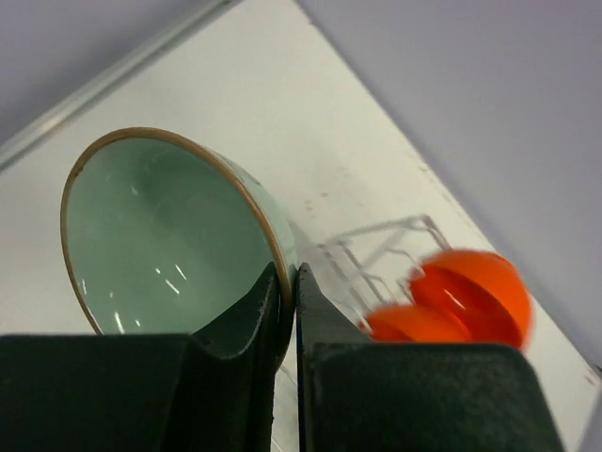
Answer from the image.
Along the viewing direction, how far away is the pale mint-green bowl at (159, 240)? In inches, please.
The pale mint-green bowl at (159, 240) sits about 7.1 inches away.

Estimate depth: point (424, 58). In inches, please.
I'd estimate 20.6 inches.

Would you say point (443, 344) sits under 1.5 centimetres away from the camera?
no

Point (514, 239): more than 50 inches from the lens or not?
no

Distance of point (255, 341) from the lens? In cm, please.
It's roughly 8.0 centimetres from the lens.

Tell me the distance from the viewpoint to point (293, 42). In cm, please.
Somewhere near 60.7 centimetres.

